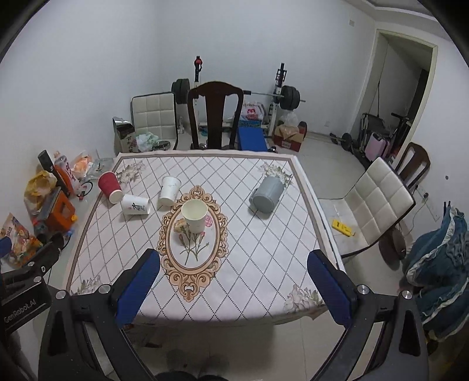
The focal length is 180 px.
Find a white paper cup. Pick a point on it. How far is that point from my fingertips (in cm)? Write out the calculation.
Where the fingertips would meet: pixel (234, 248), depth ≈ 12.9 cm
White paper cup: pixel (194, 210), depth ≈ 49.5 cm
Forward = object depth − fingertip depth = 49.5 − 12.9 = 36.6 cm
Right of the fingertips ≈ -10.8 cm
Down from the fingertips ≈ -0.3 cm
Straight-line distance = √(forward² + right² + down²) = √(36.6² + (-10.8)² + (-0.3)²) = 38.2 cm
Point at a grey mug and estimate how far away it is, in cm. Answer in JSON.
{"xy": [264, 197], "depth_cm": 56.8}
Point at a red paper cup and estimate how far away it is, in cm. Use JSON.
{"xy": [108, 183], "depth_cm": 55.6}
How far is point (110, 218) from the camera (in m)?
0.54
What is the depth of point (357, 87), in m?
1.95
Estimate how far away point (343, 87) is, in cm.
197.8
